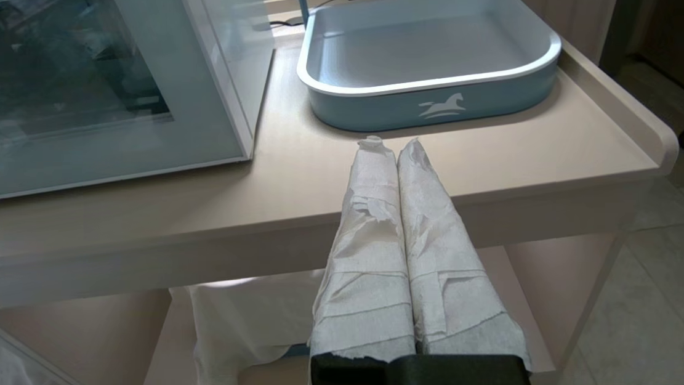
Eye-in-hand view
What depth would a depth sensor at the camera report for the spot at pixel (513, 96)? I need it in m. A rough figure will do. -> 0.47
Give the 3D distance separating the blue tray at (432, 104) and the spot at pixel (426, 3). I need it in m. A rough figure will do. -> 0.34
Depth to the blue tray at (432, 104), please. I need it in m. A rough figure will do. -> 0.47
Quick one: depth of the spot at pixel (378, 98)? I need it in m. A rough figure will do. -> 0.47
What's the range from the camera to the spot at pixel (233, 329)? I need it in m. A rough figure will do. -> 0.74
